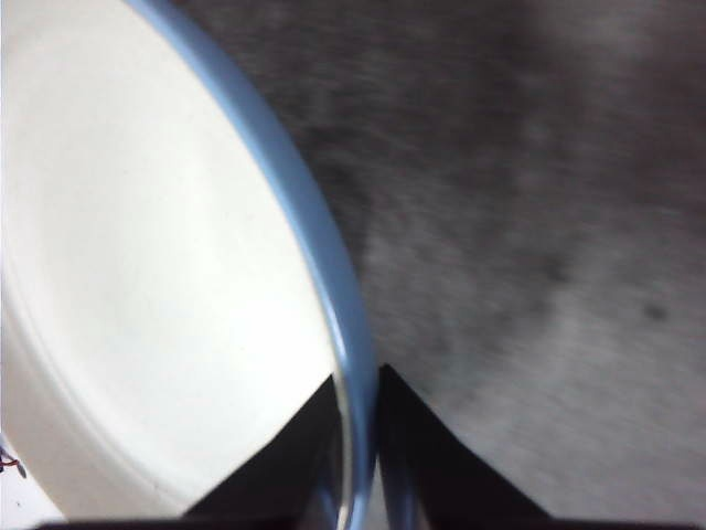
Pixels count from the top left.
- What distance separates pixel (270,371) from pixel (346,33) in inches? Return JSON.
- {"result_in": 4.3}
- Tell me the distance between pixel (130,149) and pixel (203,346). Use inches. Return JSON.
- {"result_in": 2.7}
- Is pixel (130,149) more remote from the camera than pixel (243,148)? Return JSON.
- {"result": true}
